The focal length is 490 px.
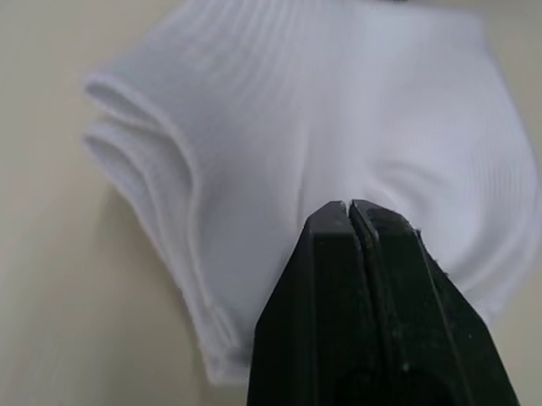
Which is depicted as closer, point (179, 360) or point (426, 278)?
point (426, 278)

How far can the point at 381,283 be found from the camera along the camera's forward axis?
0.211 feet

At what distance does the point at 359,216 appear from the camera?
79mm

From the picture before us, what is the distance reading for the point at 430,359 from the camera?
0.057 metres

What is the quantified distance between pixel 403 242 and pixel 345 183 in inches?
1.32

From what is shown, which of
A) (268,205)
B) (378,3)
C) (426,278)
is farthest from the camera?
(378,3)

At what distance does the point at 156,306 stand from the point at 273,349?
0.146ft

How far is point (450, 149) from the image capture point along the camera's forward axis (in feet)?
0.352

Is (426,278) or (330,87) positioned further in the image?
(330,87)

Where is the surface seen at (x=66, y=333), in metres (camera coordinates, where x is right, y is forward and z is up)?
(-0.042, 0.106, -0.027)

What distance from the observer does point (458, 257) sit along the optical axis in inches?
3.84

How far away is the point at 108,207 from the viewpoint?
106mm

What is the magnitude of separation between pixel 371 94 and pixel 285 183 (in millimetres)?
32

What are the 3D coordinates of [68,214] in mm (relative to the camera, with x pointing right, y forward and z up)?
(-44, 111, -2)

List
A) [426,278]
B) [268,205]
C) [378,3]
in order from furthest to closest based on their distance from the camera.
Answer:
[378,3] → [268,205] → [426,278]

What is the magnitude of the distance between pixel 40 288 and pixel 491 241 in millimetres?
96

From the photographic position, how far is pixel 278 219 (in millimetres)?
93

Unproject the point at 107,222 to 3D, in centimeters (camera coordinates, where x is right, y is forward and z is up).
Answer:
(-3.4, 10.6, -0.4)

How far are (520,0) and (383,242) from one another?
4.76 inches

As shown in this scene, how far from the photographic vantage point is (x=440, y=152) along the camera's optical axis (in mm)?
107

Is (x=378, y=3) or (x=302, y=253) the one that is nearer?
(x=302, y=253)

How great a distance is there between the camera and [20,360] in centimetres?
10.4

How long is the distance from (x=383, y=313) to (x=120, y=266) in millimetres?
63
